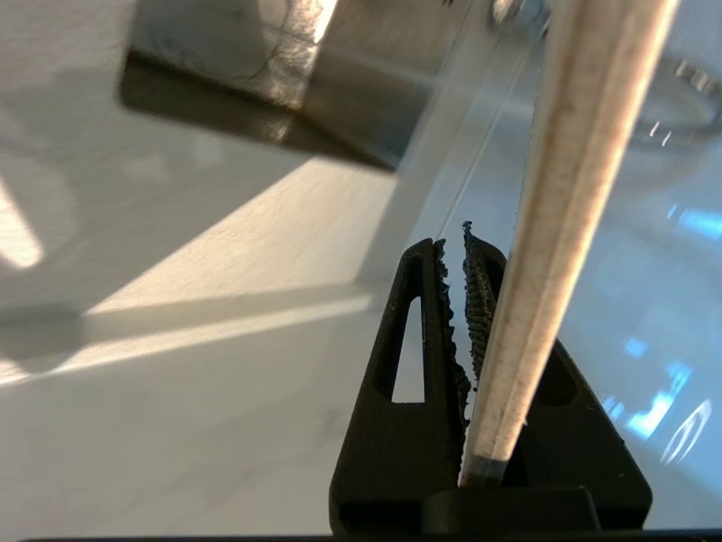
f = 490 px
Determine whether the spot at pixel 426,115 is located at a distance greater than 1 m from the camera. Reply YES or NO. NO
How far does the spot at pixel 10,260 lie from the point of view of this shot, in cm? Approximately 31.5 cm.
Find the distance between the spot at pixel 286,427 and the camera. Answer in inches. Around 14.3 in.
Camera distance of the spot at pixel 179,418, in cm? 33.3 cm or so.
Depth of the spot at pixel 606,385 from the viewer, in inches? Depth: 24.5 in.
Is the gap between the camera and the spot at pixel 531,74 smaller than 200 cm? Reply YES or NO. YES
